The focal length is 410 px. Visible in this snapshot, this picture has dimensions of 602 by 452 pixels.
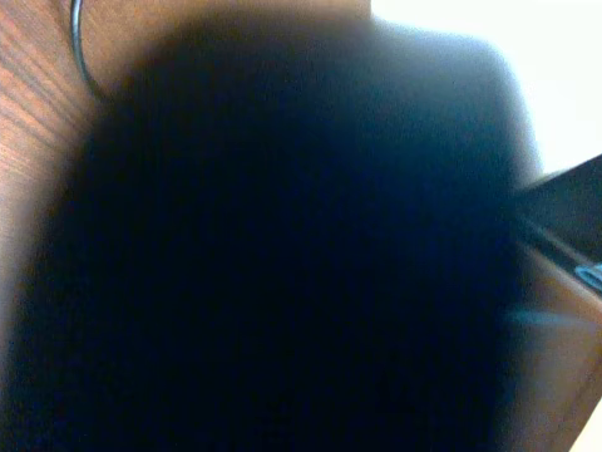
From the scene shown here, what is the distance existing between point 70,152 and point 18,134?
0.046 m

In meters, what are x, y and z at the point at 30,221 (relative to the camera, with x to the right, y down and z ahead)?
(-0.193, -0.003, 0.287)

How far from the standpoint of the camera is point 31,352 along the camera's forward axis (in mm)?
354

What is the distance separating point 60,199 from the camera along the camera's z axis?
29.9 cm

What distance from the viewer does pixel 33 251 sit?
0.311 metres

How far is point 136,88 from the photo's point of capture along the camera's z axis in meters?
0.291

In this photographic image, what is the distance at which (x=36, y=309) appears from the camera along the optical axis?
13.44 inches

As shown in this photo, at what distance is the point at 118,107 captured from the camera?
28.9cm

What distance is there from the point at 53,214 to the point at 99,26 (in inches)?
5.72

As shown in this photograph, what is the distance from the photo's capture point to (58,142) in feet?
0.859

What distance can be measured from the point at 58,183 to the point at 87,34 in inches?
4.37

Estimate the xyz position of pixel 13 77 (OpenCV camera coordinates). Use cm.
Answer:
(-15.0, -7.7, 20.8)

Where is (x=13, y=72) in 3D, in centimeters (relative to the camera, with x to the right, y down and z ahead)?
(-14.8, -7.9, 20.6)

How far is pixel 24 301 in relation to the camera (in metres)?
0.340

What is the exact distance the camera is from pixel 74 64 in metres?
0.234
